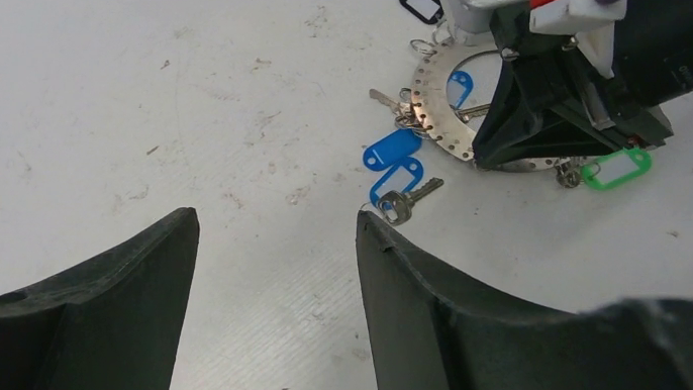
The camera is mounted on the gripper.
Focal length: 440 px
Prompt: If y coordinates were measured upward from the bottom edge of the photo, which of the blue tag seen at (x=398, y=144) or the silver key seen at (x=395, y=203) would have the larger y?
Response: the blue tag

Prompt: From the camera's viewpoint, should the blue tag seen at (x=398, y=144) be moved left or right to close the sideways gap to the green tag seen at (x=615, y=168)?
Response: right

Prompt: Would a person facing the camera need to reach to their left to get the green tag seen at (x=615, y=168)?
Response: yes

